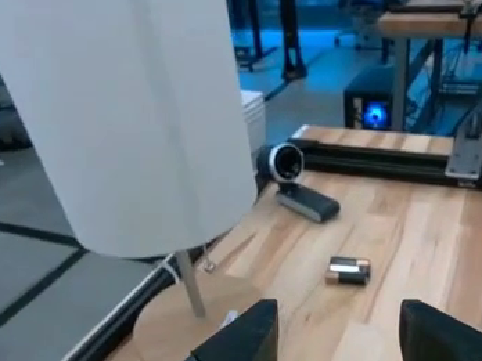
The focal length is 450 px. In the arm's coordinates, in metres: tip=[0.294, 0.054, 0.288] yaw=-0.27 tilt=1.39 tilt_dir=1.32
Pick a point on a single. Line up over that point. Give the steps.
Single: pixel (346, 273)
Going straight down, the gripper lands: below the image
Error right in the image ≈ 0.027 m
Error up in the image ≈ 0.361 m
Image right, in the arm's axes = (cos(yaw), sin(yaw)) = (cos(-0.27), sin(-0.27)) = (0.964, -0.267)
Image up, in the arm's axes = (-sin(yaw), cos(yaw)) = (0.267, 0.964)
Move = error right × image right + error up × image up = 0.027 × (0.964, -0.267) + 0.361 × (0.267, 0.964) = (0.122, 0.341) m
Target = tip + move = (0.294, 0.054) + (0.122, 0.341) = (0.416, 0.395) m
Length of the move = √(0.122² + 0.341²) = 0.362 m
Lined up already (within 0.02 m)? 0.362 ≥ 0.02, so no
